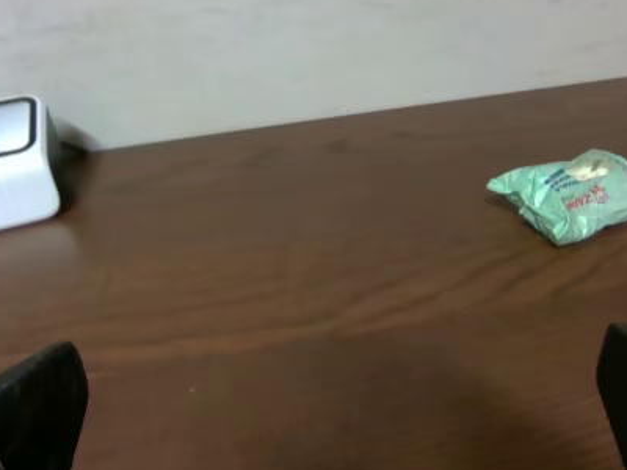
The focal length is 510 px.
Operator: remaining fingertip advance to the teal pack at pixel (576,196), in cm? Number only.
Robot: 28.2
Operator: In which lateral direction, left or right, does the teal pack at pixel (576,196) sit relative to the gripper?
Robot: right
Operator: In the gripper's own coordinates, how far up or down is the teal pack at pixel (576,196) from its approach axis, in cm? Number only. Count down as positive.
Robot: 9.1
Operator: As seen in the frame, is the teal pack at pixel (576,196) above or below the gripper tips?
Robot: above
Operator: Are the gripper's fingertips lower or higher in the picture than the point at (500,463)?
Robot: higher
